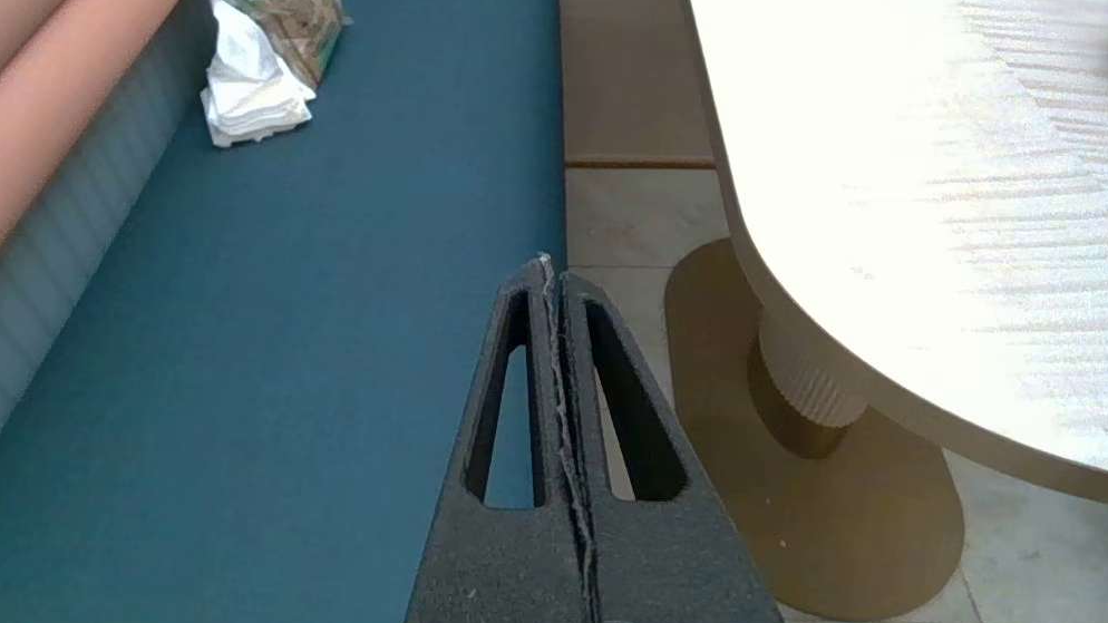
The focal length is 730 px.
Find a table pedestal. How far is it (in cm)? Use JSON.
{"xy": [833, 483], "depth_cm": 111.9}
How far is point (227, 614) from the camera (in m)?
0.551
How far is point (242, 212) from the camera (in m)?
0.892
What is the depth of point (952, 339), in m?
0.316
